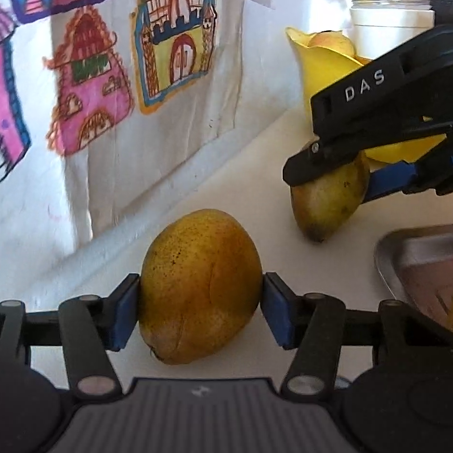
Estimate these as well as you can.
Stitching this image onto the left end of a panorama, would the metal tray at (423, 266) sit nearer the stitch line than the far edge? Answer: yes
Because of the yellow bowl at (322, 64), which side of the frame is the risky lane, left or right? Answer: right
